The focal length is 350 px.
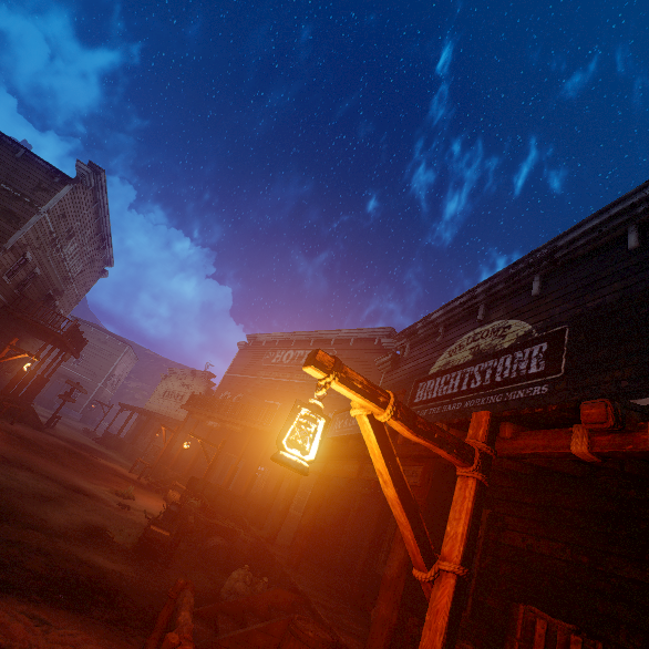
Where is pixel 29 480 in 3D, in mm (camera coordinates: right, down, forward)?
(-7784, 4128, 9071)

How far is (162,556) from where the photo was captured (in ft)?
26.3

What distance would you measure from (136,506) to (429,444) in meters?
13.1

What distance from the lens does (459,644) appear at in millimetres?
4087

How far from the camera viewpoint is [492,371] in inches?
307

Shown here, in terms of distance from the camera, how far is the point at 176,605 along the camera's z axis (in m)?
3.70

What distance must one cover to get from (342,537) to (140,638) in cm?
651

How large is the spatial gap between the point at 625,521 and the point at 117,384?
58.9m

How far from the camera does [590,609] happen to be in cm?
397

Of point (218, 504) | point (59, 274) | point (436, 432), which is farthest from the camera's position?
point (59, 274)

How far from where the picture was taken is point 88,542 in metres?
6.82

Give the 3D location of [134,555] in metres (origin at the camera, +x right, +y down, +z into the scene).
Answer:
(-4.03, 4.91, 7.28)

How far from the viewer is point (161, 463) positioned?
73.8 feet

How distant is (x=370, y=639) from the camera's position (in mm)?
4171

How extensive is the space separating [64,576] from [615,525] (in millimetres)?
7472

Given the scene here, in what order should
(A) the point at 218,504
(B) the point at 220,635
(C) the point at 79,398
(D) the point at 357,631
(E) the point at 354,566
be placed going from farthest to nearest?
1. (C) the point at 79,398
2. (A) the point at 218,504
3. (E) the point at 354,566
4. (D) the point at 357,631
5. (B) the point at 220,635

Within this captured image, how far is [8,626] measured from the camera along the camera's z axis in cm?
353

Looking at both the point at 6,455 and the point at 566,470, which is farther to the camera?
the point at 6,455

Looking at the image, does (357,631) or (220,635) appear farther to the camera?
(357,631)

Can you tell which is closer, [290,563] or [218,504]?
[290,563]

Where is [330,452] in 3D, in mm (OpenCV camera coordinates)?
(136, 2963, 8056)

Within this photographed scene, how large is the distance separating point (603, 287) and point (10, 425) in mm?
22880

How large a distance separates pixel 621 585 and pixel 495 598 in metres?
1.78
